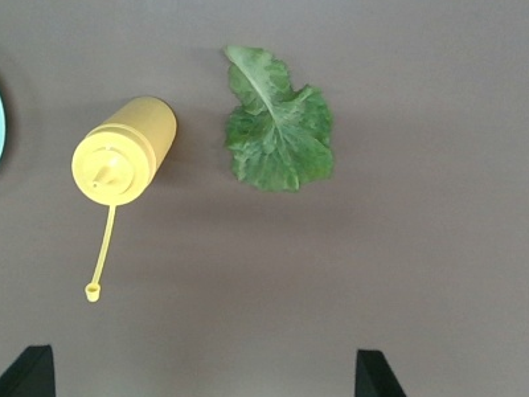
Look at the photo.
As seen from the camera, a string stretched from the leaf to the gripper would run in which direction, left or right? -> left
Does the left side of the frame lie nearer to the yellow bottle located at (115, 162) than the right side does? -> yes
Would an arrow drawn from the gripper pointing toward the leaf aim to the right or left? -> right
